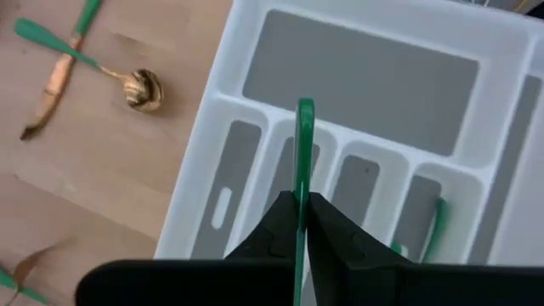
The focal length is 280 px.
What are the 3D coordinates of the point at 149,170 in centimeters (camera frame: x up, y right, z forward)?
(-1.7, -12.9, 28.5)

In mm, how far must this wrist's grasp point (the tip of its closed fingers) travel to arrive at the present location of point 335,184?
160

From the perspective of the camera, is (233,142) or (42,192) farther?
(42,192)

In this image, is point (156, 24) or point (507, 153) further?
point (156, 24)

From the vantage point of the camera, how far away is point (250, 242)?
6.5cm

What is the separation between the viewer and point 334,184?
0.26 metres

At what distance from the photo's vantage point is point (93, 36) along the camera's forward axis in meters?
0.29

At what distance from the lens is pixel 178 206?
25.5 cm

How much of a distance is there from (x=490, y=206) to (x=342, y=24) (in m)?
0.22

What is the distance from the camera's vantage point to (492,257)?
24.0cm

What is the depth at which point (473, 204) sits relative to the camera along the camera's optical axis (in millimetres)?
220

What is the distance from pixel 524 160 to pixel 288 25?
248 mm

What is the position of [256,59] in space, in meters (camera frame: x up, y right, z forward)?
(0.095, -0.017, 0.275)

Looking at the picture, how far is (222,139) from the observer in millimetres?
268

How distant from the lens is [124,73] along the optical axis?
29.0 centimetres

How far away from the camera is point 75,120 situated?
294 millimetres

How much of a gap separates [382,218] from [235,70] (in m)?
0.19

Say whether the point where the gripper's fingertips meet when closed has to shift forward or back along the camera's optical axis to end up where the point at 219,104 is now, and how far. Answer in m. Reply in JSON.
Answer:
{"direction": "forward", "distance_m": 0.135}

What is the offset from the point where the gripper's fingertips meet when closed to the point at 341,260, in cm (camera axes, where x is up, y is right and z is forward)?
(-0.5, 0.5, -4.7)

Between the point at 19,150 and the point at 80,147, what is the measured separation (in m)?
0.07

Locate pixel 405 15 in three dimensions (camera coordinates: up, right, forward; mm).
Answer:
(124, 119, 244)

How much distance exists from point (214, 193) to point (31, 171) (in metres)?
0.21

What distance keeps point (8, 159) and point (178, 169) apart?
0.638 feet

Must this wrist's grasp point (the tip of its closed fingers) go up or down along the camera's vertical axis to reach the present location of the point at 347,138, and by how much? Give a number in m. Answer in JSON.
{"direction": "up", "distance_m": 0.032}
